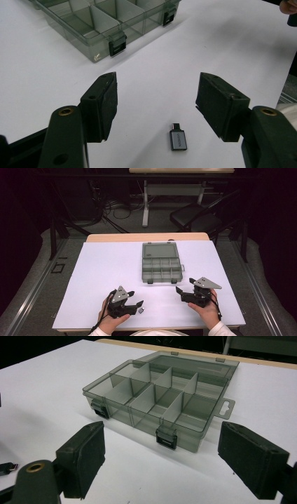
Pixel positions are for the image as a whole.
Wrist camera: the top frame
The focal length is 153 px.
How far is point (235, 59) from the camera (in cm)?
24.0
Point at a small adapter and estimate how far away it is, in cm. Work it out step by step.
Location: (178, 139)
Edges: (176, 123), (179, 150)
Span in the image = sqrt((179 - 176)^2 + (150 - 123)^2) = 27 px
True span: about 2.6 cm
Distance from the camera = focal length * true span / span in the image = 153 * 2.6 / 27 = 14.7 cm
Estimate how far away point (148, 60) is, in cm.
22.0
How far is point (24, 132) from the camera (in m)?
0.145
